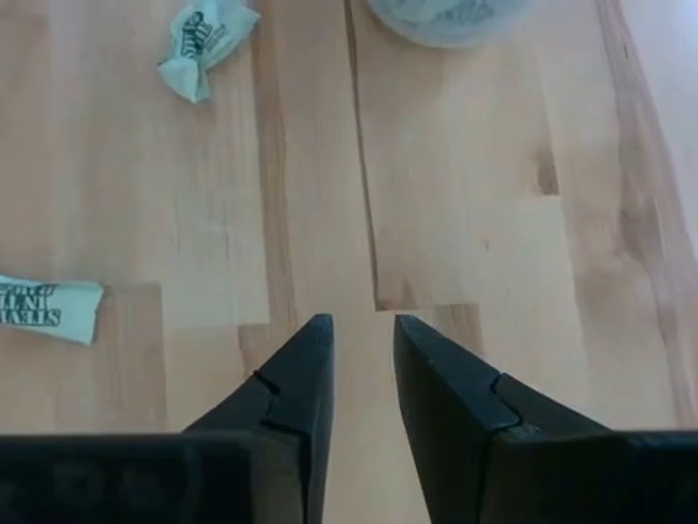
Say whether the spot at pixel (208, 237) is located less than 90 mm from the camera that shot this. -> No
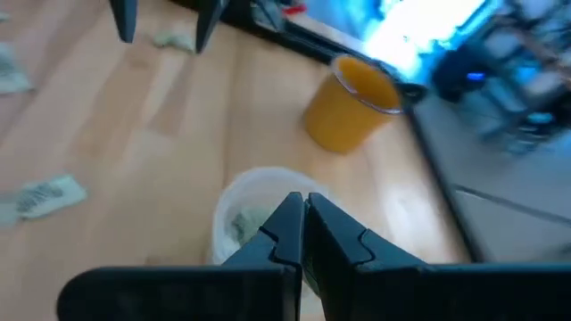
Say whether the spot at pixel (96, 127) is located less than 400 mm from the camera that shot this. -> Yes
